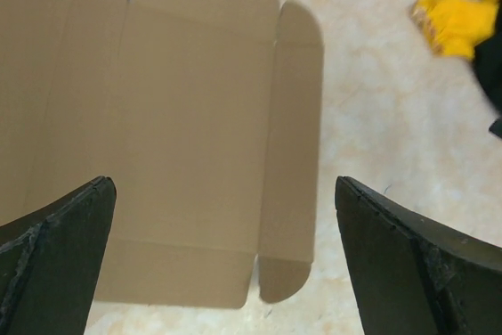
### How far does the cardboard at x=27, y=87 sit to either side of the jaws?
Left by 19.8 centimeters

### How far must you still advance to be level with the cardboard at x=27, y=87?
20.5 centimeters

